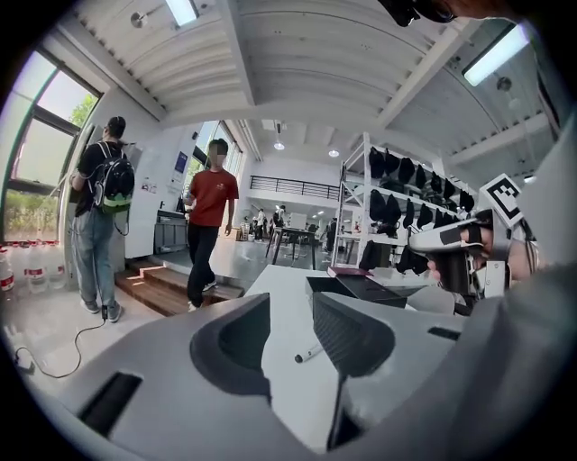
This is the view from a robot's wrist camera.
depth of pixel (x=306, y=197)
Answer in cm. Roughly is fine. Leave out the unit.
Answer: 539
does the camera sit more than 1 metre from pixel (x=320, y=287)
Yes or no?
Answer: no
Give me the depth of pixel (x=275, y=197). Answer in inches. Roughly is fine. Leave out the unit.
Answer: 208
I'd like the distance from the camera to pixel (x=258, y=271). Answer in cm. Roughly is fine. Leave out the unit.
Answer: 201
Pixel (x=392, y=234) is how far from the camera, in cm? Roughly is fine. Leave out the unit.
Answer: 103
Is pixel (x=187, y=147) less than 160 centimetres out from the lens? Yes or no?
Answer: no
